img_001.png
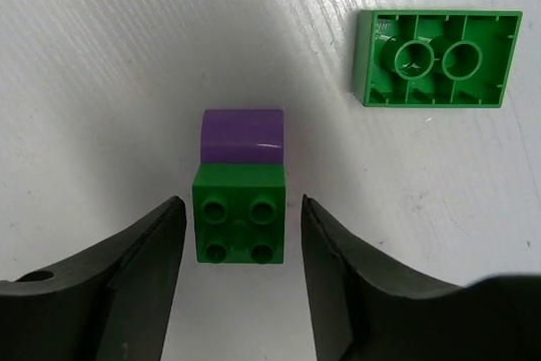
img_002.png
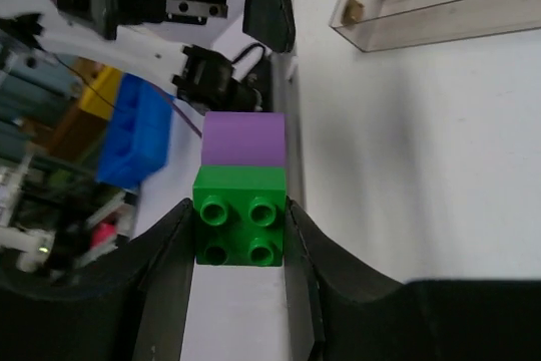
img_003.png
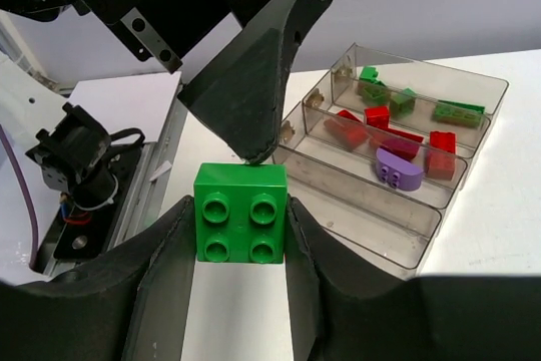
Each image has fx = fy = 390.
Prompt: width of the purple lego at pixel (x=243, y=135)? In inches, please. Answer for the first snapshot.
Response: Approximately 1.2 inches

